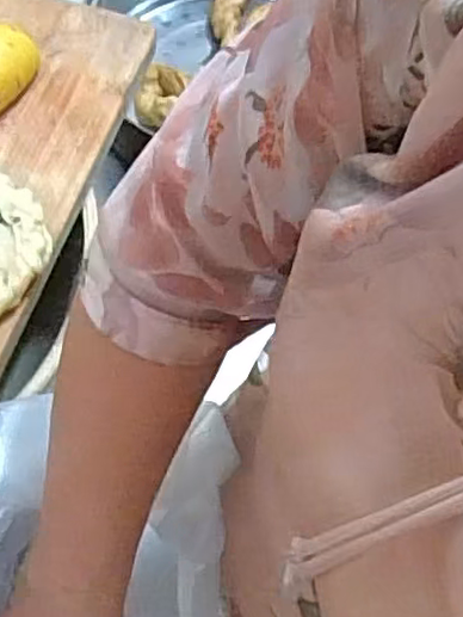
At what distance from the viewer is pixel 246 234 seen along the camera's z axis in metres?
0.277

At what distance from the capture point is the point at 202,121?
282mm

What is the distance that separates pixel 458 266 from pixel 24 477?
0.274 m

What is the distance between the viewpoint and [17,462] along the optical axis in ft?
1.265

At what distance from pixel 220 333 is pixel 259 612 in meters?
0.119

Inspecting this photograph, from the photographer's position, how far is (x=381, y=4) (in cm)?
20.8

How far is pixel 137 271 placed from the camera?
29.6cm

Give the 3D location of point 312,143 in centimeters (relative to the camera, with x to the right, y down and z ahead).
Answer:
(2.5, -5.2, 24.1)

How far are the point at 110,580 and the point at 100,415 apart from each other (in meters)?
0.081

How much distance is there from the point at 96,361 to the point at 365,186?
0.525 ft

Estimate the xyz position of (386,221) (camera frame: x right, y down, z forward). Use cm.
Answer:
(3.5, -2.0, 17.9)

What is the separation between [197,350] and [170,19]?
20.90 inches

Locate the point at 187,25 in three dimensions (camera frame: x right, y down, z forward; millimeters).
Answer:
(-45, -284, 750)

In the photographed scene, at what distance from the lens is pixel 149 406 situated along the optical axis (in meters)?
0.330

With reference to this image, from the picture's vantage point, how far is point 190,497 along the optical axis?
37.5 cm

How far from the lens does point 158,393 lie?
32.7cm

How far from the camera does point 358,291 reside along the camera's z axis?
0.191 meters

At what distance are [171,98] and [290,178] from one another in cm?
45.1
